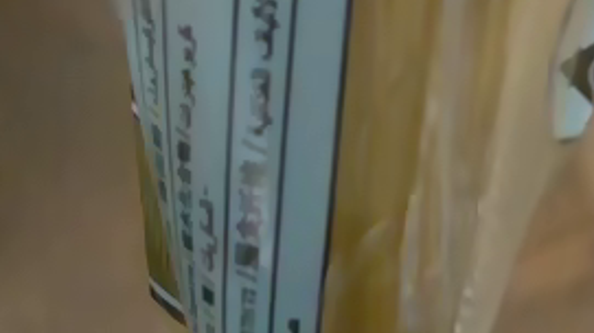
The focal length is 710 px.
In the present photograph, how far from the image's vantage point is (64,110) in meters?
0.526

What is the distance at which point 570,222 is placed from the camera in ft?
1.876

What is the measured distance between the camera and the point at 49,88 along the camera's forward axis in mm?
529

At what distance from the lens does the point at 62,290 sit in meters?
0.484

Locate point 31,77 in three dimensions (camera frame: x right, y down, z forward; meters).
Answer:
(-0.193, -0.065, 0.529)

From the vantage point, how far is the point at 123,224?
1.660 ft

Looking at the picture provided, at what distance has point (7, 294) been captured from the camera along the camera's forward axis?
0.477m

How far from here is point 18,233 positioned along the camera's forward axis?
19.34 inches

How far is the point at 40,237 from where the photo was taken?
0.493 meters

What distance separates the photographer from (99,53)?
0.546 meters
